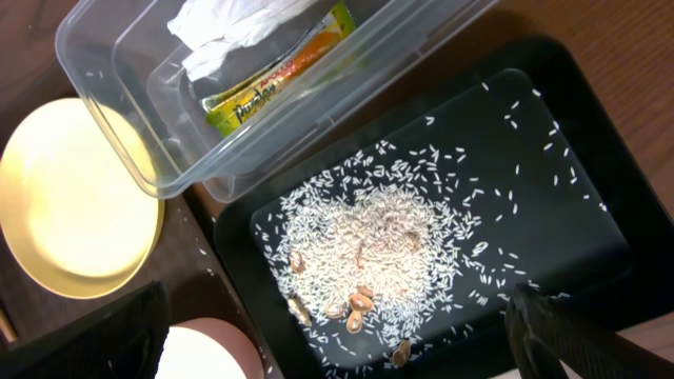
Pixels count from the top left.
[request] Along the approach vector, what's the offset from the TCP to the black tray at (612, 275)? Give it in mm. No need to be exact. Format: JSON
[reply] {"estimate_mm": 117}
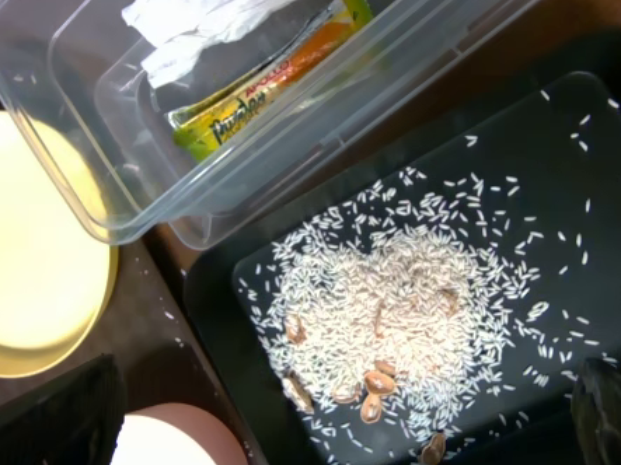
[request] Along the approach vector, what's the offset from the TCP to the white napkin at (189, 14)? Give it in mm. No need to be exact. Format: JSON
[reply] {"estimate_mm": 216}
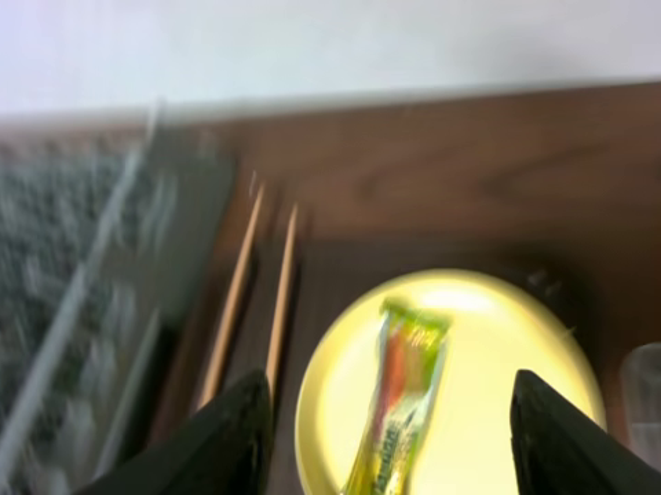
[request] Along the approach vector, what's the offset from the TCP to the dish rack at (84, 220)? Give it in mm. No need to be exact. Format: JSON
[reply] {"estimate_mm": 323}
